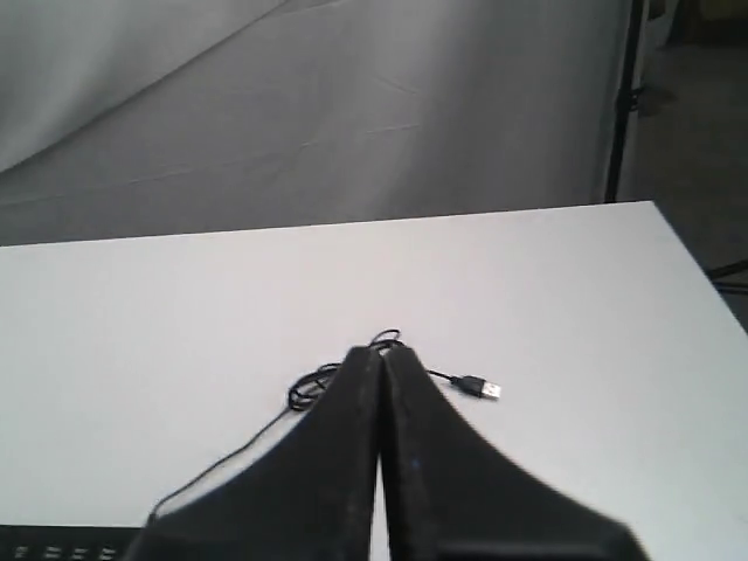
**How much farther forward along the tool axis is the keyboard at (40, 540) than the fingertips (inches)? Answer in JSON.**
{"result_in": 7.7}

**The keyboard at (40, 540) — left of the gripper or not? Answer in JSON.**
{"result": true}

